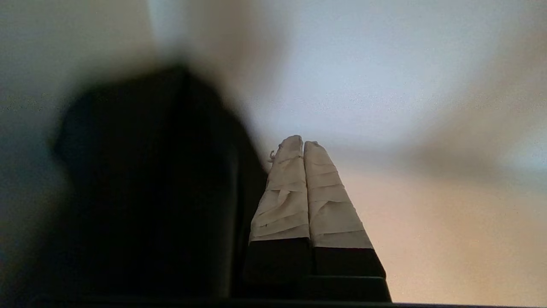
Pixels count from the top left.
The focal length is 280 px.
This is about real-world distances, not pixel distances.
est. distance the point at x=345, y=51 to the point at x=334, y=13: 5.4 cm.
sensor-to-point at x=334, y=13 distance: 39.2 cm.
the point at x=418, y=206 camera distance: 41.7 cm.
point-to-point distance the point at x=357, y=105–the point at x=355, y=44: 9.0 cm.
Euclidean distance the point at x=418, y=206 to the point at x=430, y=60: 21.9 cm.
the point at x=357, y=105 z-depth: 43.8 cm.
